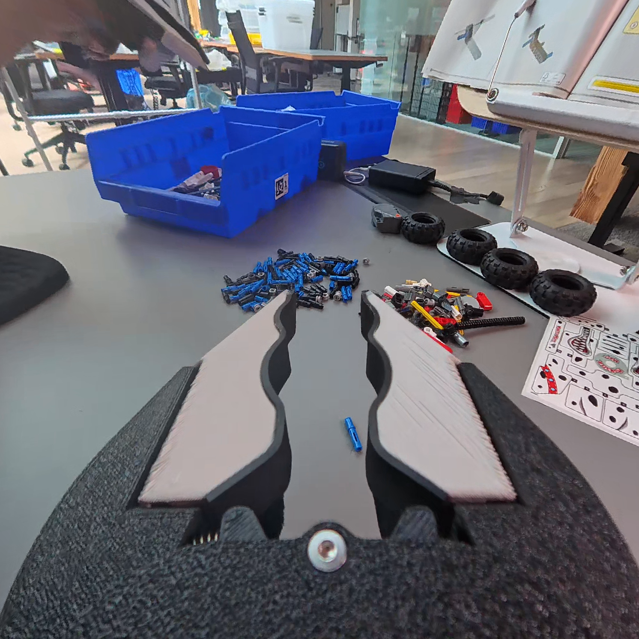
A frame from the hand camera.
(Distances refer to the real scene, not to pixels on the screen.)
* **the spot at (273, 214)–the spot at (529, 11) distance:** 35 cm
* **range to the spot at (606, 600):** 5 cm
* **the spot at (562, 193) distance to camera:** 261 cm
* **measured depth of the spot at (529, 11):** 33 cm
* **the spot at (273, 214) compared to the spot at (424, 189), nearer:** the spot at (273, 214)
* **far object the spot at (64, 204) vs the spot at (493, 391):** the spot at (64, 204)
